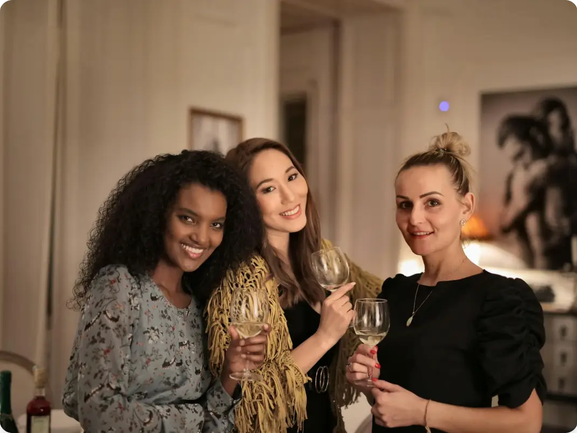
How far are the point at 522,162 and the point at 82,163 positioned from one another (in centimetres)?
368

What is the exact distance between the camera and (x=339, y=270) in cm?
197

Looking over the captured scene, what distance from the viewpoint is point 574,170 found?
17.5 feet

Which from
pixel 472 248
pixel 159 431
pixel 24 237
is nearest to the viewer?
pixel 159 431

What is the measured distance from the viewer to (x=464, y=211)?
1.86m

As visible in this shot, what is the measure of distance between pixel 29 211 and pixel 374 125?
3.71 metres

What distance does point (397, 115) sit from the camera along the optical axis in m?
6.16

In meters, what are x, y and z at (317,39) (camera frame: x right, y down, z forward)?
(0.31, -1.91, 6.93)

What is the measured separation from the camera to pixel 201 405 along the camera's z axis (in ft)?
5.76

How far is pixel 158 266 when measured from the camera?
5.79ft

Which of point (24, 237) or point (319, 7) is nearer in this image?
point (24, 237)

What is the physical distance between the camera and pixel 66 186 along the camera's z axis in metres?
3.70

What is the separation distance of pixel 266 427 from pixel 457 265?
725mm

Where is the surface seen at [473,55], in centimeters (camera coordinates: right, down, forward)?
(170, -147, 589)

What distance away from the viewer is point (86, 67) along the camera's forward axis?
3.77 m

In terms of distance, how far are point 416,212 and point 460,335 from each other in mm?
353

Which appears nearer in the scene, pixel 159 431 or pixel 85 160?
pixel 159 431

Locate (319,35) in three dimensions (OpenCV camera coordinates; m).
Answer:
(0.33, -1.95, 6.92)

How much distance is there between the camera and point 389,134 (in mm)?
6262

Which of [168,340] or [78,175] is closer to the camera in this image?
[168,340]

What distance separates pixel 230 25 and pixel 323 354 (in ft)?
10.6

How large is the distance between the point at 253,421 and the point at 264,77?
3.35 meters

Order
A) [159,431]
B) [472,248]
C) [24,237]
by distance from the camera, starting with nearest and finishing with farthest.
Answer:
[159,431] → [24,237] → [472,248]
